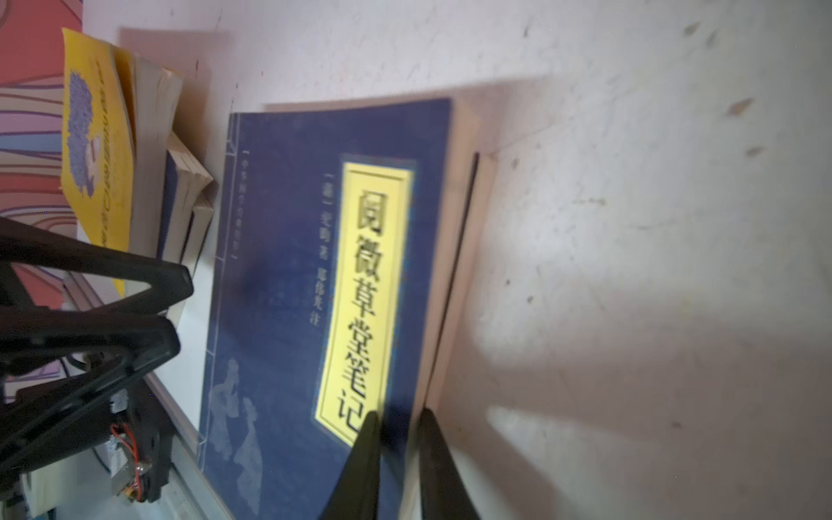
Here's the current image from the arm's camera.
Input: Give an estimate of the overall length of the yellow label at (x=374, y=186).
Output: 10 centimetres
